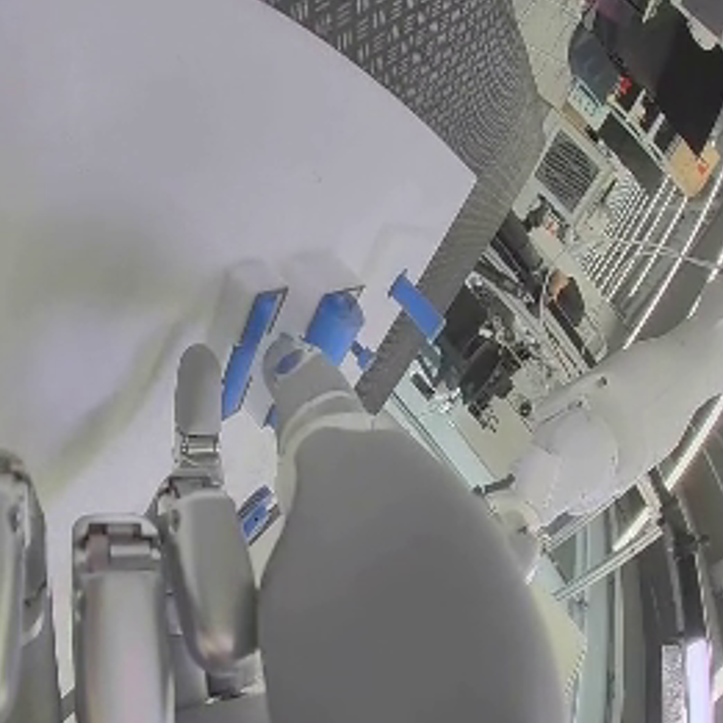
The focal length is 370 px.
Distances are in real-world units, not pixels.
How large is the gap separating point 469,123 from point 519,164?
0.982 ft

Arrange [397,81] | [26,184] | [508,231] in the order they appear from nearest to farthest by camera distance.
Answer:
[26,184] < [397,81] < [508,231]

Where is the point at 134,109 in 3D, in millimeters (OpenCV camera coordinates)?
(-44, -47, 66)

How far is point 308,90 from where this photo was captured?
0.360 ft

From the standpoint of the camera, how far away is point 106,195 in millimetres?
69

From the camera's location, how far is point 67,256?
67mm

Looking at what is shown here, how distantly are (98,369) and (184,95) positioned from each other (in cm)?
6.5

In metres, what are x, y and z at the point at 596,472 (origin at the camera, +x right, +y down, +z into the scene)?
(0.240, 0.073, 0.338)

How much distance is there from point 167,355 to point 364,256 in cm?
12.7

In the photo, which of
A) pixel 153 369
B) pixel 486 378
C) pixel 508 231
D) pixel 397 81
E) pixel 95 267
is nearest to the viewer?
pixel 95 267

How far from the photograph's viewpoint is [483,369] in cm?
186.7

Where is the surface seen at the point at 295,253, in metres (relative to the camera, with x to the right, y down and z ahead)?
(-0.026, -0.036, 0.153)

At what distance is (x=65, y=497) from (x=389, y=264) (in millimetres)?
220

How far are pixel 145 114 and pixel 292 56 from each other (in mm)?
47

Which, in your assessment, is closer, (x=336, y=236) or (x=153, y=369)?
(x=153, y=369)

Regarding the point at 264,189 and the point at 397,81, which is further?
the point at 397,81

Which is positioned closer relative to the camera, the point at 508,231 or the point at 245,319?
the point at 245,319

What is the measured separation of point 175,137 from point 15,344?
2.18 inches

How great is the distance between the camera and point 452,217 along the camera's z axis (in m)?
0.343

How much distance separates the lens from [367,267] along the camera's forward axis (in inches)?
8.97

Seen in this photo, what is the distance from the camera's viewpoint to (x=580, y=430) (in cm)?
35.9

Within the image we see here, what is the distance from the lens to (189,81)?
7.4 cm

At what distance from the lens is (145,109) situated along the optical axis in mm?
68
